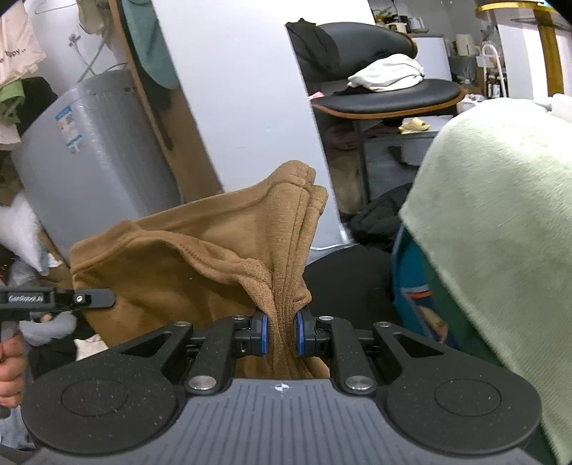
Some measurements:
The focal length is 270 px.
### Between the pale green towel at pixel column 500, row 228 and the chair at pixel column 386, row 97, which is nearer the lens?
the pale green towel

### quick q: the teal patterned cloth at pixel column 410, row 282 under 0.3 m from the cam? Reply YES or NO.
NO

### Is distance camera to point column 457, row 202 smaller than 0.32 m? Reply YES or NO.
YES

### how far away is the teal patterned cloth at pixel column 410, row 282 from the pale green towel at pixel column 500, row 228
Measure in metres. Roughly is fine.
0.22 m

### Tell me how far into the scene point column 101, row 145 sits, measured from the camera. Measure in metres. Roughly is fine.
0.62 m

